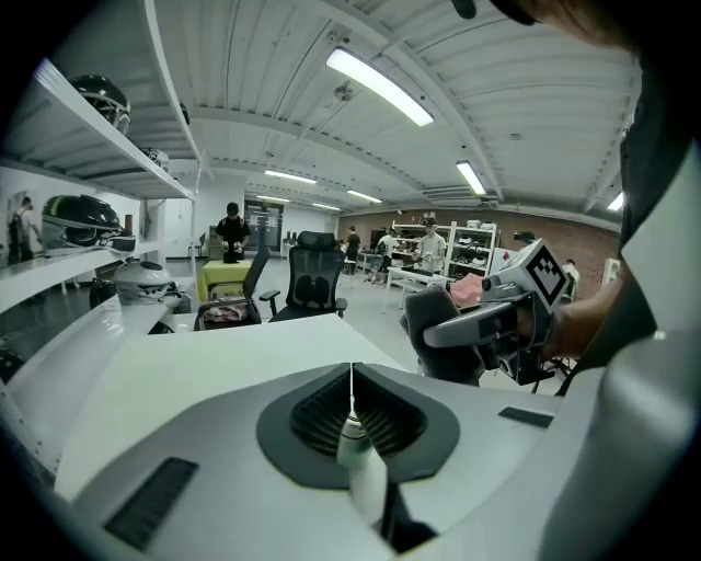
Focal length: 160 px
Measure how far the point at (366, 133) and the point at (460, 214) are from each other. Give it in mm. 3140 mm
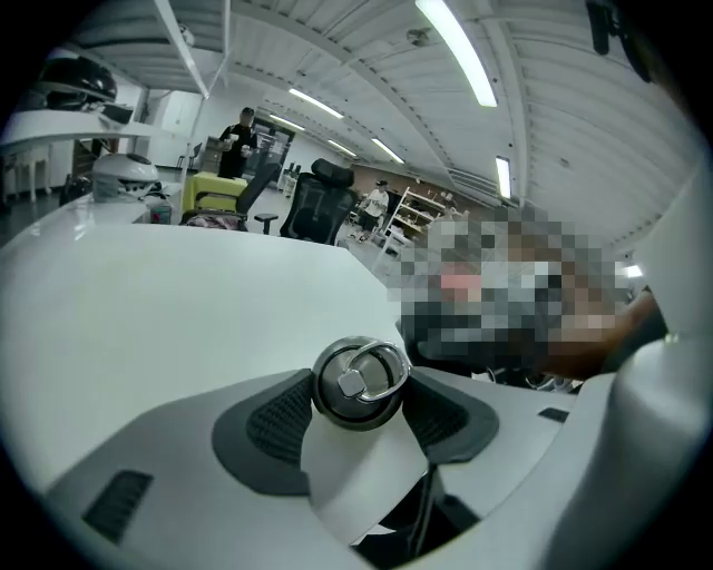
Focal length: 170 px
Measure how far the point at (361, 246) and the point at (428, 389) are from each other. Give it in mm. 3976 mm
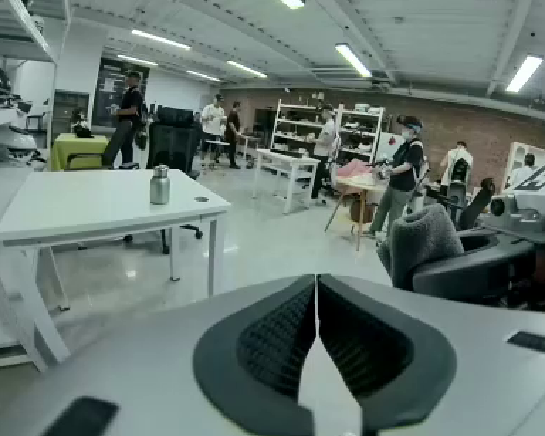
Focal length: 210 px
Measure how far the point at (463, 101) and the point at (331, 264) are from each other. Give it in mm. 4173 mm
